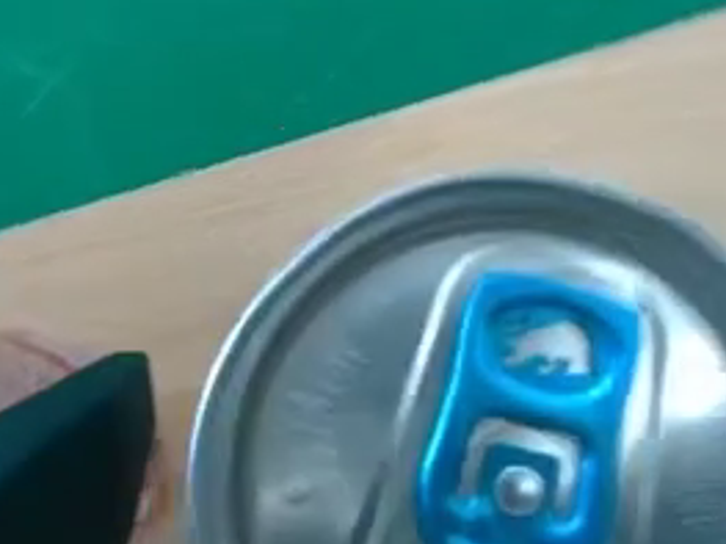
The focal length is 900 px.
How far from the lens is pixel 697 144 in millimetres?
220

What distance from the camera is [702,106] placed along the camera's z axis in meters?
0.22

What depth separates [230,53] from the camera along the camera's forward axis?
0.850 ft

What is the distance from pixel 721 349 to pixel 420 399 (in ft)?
0.11

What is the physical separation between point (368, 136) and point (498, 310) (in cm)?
12.7

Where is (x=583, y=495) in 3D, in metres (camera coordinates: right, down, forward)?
(0.023, 0.023, 0.093)

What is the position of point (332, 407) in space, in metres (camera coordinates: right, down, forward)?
(-0.003, 0.015, 0.100)

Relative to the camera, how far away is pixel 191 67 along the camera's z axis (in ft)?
0.85

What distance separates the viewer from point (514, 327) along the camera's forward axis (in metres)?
0.10

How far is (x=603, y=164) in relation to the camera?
0.720 ft

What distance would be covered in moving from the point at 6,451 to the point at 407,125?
0.517ft

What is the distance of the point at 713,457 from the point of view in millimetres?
95

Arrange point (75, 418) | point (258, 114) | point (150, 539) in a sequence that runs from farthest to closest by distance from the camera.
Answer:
point (258, 114) → point (150, 539) → point (75, 418)

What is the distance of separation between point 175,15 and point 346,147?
78 millimetres

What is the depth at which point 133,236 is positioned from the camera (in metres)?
0.22

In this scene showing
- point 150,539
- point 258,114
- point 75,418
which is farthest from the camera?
point 258,114

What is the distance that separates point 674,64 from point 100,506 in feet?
0.60

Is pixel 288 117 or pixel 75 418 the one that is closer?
pixel 75 418

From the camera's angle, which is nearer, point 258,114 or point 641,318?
point 641,318

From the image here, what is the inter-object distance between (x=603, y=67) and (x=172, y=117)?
121mm

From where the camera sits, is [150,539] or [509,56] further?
[509,56]

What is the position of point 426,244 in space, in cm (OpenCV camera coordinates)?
(0.7, -0.3, 10.2)

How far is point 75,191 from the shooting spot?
256mm
